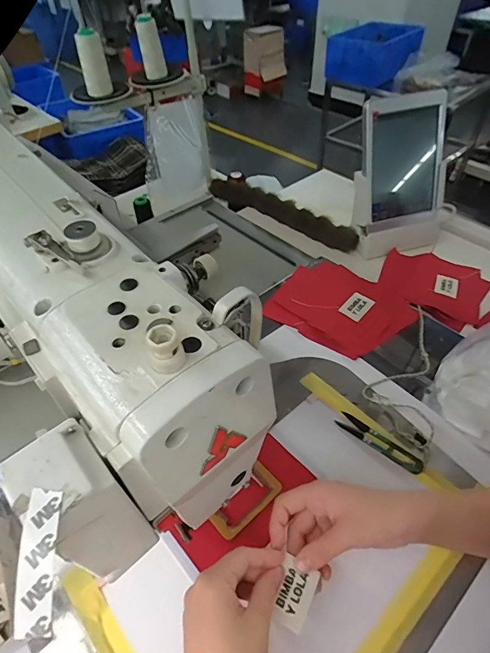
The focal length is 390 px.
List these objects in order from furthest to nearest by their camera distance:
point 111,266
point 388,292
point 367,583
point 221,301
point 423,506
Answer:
point 388,292 > point 367,583 > point 423,506 > point 111,266 > point 221,301

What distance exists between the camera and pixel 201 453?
23.4 centimetres

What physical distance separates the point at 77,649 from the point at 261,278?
569mm

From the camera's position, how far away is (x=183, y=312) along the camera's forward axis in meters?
0.25

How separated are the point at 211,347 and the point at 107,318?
71mm

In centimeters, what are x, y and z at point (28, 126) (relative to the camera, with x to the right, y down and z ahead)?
(-87.2, -80.5, 157.2)

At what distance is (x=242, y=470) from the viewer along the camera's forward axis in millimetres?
323

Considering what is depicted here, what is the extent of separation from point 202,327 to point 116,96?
2.546 ft

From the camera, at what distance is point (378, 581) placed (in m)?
0.37

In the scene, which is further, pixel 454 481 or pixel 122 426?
pixel 454 481

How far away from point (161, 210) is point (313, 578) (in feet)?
3.00

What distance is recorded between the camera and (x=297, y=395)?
0.50 m

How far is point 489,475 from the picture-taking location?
43.0cm

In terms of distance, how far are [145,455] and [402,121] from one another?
66.9 centimetres

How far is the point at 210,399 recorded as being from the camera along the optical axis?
21.2 centimetres

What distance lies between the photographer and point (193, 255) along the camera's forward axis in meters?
0.65

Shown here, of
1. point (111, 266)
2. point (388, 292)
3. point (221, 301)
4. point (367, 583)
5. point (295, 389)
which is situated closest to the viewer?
point (221, 301)

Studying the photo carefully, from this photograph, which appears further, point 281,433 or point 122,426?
point 281,433

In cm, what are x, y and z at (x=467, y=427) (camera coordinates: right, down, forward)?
(25.6, 11.6, 44.8)

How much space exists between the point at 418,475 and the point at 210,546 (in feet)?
0.78

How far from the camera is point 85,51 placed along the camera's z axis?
0.74m

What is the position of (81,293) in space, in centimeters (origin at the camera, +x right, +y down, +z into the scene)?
(-11.0, -2.2, 26.1)

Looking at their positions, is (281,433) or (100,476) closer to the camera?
(100,476)
